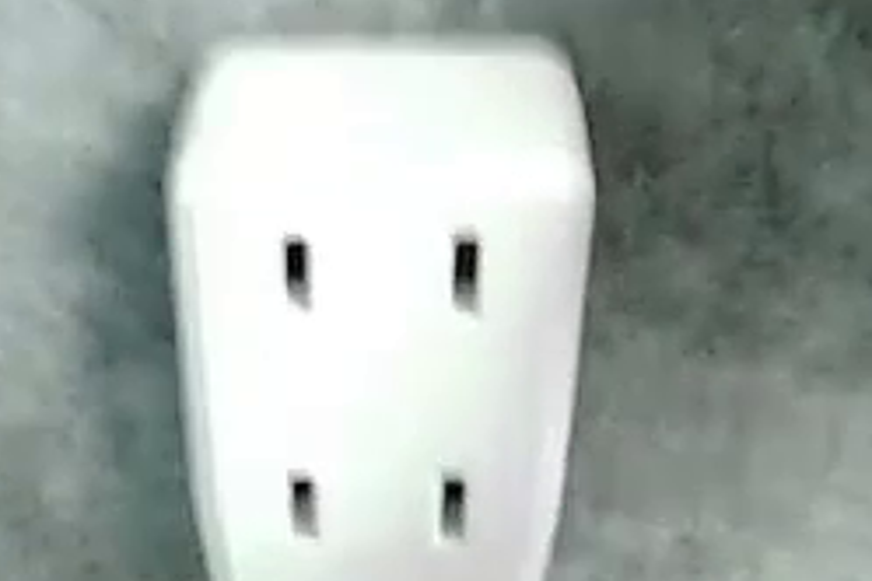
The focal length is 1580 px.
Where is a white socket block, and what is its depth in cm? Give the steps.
Location: (383, 348)
Edge pixels: (180, 351), (579, 351)
Size in the image = 579 - 180 = 399 px
True size ≈ 3.0 cm
Depth = focal length * true size / size in the image = 1580 * 3.0 / 399 = 11.9 cm
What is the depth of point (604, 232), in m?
0.137
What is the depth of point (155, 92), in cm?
12.5
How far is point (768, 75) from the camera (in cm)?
12.9
